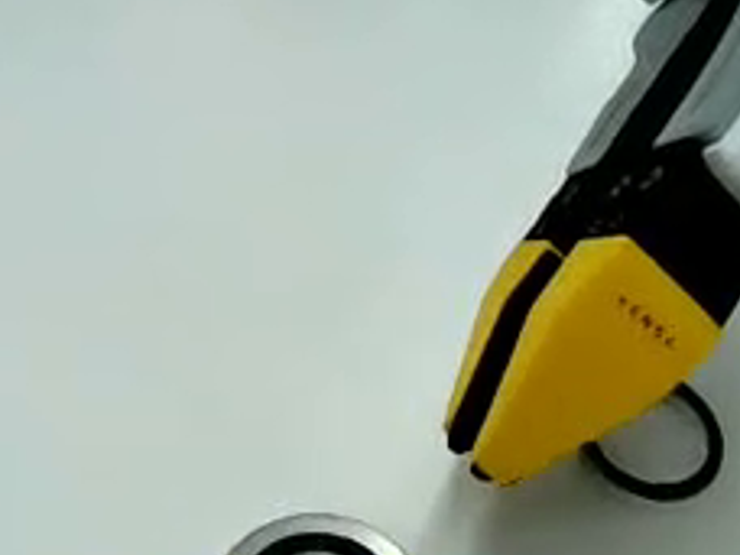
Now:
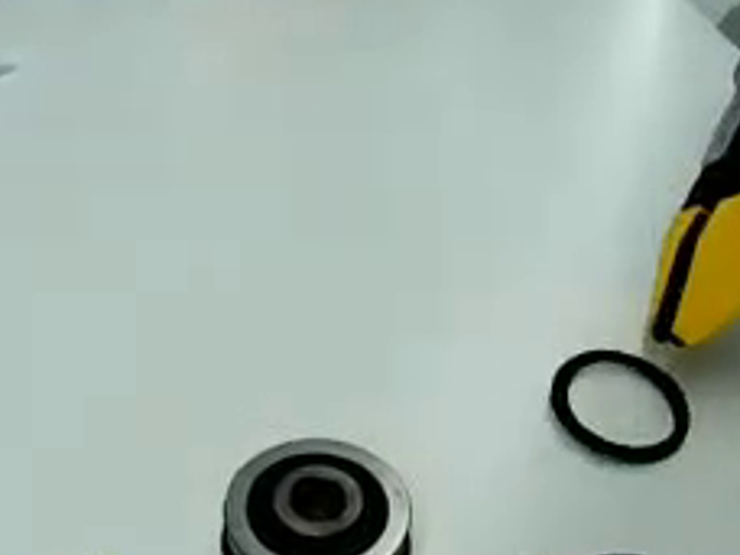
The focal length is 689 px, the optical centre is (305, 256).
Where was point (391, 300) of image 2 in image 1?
[387, 321]
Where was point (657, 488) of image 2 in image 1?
[687, 531]
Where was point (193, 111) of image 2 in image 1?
[161, 99]
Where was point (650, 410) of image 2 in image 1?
[680, 436]
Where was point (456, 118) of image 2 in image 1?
[446, 93]
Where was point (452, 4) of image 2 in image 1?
out of view
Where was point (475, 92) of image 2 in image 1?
[465, 61]
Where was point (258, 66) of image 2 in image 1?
[230, 42]
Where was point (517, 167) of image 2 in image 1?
[517, 149]
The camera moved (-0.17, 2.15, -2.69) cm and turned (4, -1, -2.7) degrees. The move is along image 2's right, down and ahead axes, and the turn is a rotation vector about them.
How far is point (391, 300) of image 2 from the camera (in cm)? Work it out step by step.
In image 1: (387, 321)
Lens distortion: small
With the camera's turn undone = (387, 321) rotated by (-4, 1, 2.7) degrees = (396, 374)
Parallax in y = 374 − 300 = 74 px
Pixels from centre = 374 − 256 = 118 px
Depth = (focal length × move down − pixels from centre × move ahead) ÷ parallax = (689 × 2.15 − 118 × (-2.69)) ÷ 74 = (1481.35 − (-317.42)) ÷ 74 = 1798.77 ÷ 74 = 24.3 cm
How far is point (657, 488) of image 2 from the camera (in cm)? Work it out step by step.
In image 1: (687, 531)
Lens distortion: too large to triangulate
Depth ≈ 16.7 cm
